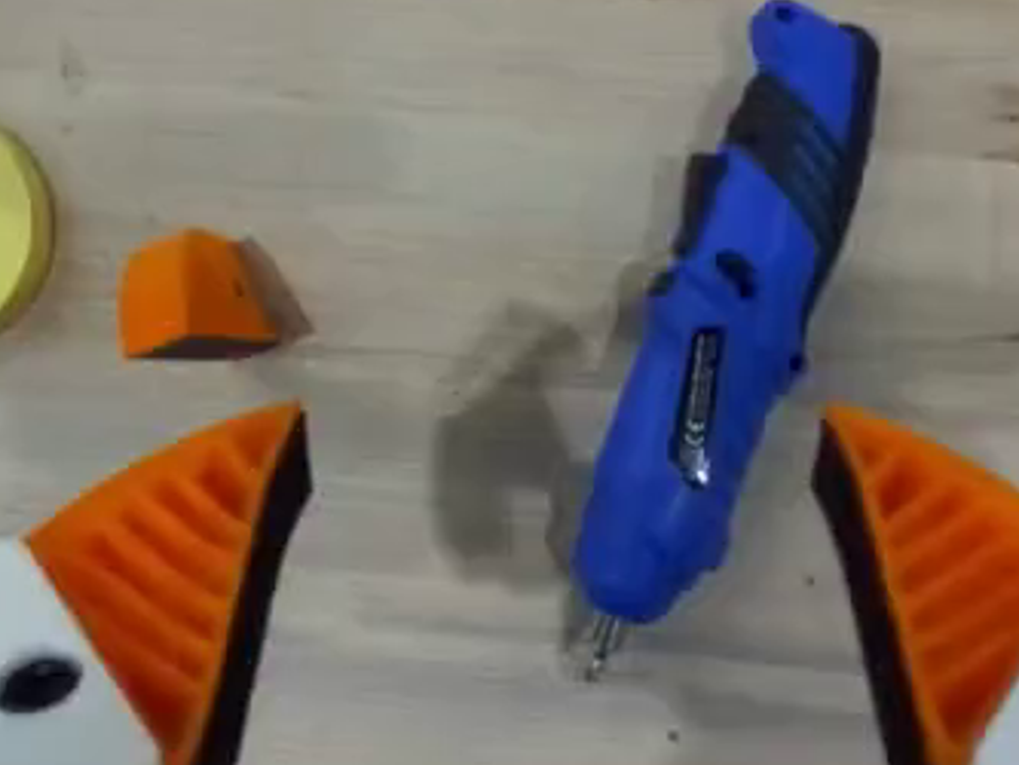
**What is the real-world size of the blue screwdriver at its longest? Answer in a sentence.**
I make the blue screwdriver about 200 millimetres.

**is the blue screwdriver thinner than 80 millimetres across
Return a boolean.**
True

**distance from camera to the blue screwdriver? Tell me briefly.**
351 millimetres or so.

